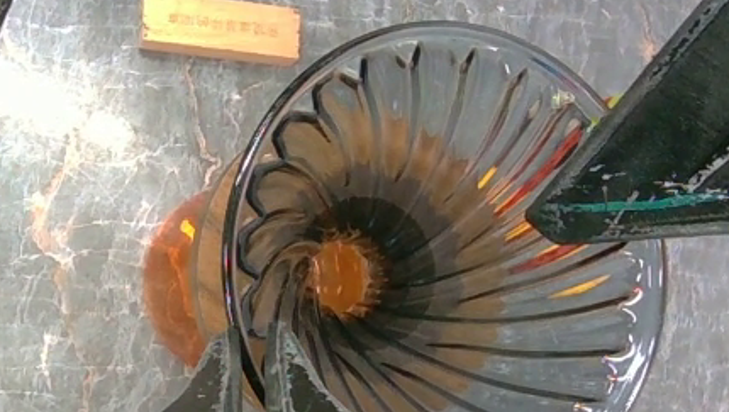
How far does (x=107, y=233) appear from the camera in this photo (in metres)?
0.32

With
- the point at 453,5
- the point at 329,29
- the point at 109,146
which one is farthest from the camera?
the point at 453,5

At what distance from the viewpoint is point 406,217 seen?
21.8cm

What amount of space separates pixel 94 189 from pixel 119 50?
0.217ft

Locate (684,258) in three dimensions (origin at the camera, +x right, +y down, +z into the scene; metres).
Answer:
(0.187, 0.032, 0.462)

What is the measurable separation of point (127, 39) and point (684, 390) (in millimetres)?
369

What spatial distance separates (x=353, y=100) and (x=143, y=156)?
0.17m

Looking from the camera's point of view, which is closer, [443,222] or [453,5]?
[443,222]

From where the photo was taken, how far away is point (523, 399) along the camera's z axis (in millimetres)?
191

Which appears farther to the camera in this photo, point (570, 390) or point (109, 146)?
point (109, 146)

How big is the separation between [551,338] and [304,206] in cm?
7.3

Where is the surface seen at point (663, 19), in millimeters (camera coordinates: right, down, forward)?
(177, -111, 478)

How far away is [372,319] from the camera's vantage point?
0.22 meters

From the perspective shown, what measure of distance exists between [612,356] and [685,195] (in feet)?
0.14

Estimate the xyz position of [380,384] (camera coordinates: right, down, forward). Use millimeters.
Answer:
(4, 50, 204)

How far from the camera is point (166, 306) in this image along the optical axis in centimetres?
32.8

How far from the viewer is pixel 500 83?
0.647 feet

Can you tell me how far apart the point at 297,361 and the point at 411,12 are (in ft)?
1.02

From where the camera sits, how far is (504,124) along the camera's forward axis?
0.20m

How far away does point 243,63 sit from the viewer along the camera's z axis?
35.8 cm

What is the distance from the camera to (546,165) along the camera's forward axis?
0.20 meters

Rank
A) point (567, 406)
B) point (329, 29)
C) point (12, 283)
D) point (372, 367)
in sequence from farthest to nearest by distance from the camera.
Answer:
1. point (329, 29)
2. point (12, 283)
3. point (372, 367)
4. point (567, 406)
